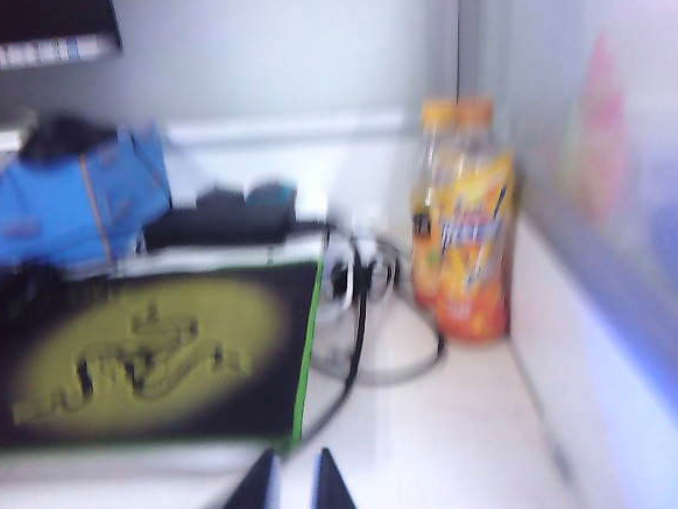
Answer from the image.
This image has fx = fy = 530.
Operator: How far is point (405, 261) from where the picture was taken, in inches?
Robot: 25.4 inches
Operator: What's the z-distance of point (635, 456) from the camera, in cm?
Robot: 26.8 centimeters
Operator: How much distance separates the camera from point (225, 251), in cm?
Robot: 57.0 centimeters
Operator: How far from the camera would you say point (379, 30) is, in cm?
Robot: 68.7 centimeters
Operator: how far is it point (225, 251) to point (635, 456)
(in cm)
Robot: 41.9 centimeters
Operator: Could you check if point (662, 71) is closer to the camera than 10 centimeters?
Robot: no
